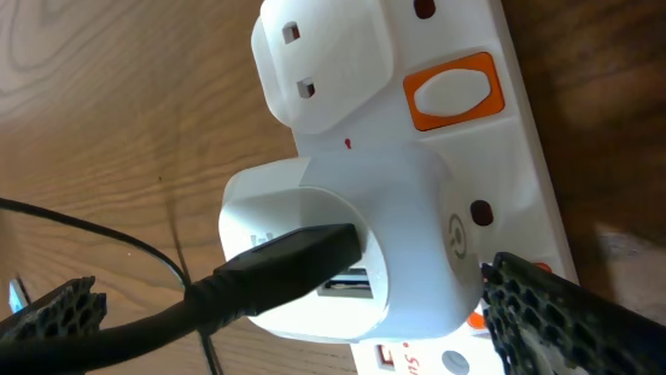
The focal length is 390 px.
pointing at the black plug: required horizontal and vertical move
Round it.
0 inches right, 1 inch up
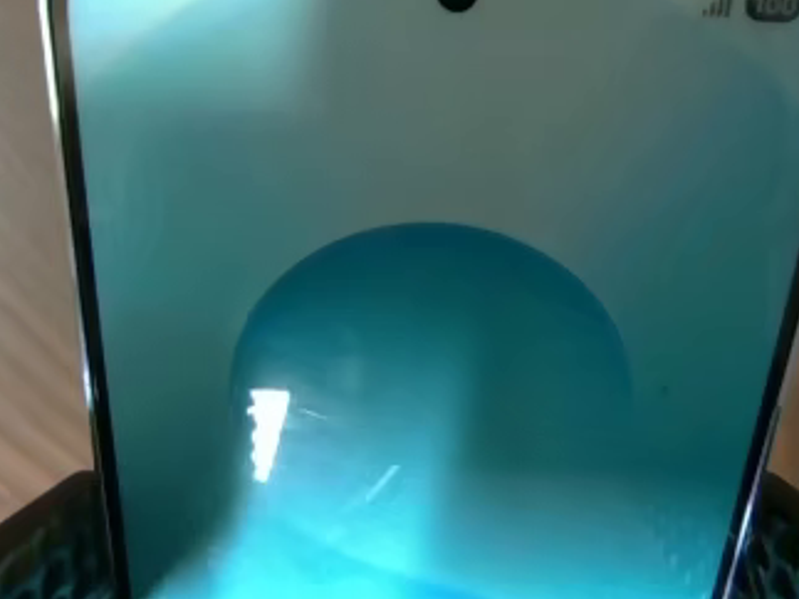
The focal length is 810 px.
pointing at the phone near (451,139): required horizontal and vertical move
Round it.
0 inches right, 2 inches up
